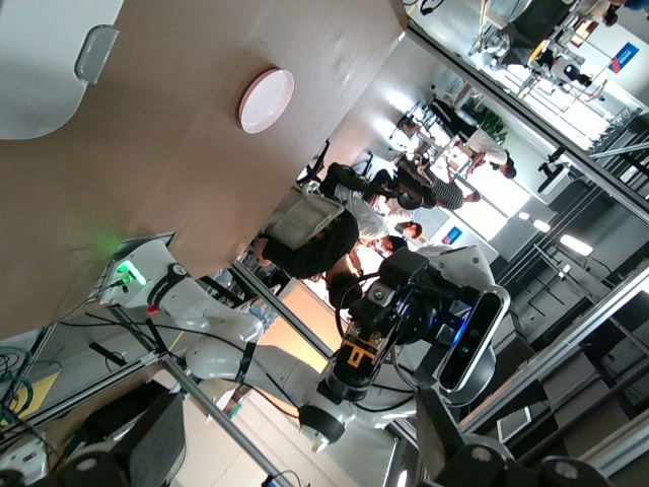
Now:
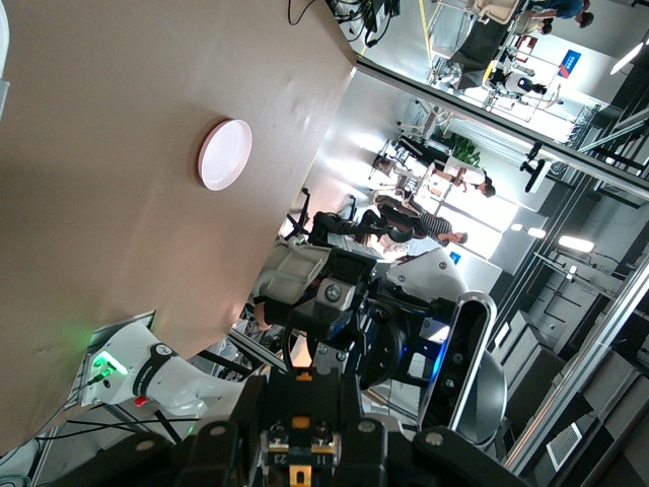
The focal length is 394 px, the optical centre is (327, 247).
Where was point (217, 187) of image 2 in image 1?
[252, 130]
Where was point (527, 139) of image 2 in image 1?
[552, 141]
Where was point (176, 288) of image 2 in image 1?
[197, 216]
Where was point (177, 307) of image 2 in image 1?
[194, 233]
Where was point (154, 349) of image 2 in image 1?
[171, 267]
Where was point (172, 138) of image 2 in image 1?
[223, 79]
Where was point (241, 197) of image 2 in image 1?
[271, 142]
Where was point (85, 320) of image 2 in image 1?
[117, 230]
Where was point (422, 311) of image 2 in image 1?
moved
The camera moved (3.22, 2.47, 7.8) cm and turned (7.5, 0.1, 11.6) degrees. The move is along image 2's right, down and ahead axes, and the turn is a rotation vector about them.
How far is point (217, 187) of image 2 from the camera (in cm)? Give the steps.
Match in image 1: (252, 130)
Lens distortion: small
Without the rotation = (252, 130) rotated by (-7.5, -0.1, -11.6) degrees = (237, 201)
Disparity in x = 237 - 217 = 20 px
Pixels from centre = 237 - 327 = -90 px
Depth = (focal length × move right - pixels from centre × move ahead) / disparity = (394 × 3.22 - (-90) × 7.8) / 20 = (1268.68 - (-702)) / 20 = 1970.68 / 20 = 98.5 cm
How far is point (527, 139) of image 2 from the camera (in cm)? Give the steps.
Match in image 1: (552, 141)
Lens distortion: small
Without the rotation = (552, 141) rotated by (-7.5, -0.1, -11.6) degrees = (524, 153)
Disparity in y = 153 - 139 = 14 px
Pixels from centre = 153 - 247 = -94 px
Depth = (focal length × move down - pixels from centre × move ahead) / disparity = (394 × 2.47 - (-94) × 7.8) / 14 = (973.18 - (-733.2)) / 14 = 1706.38 / 14 = 121.9 cm
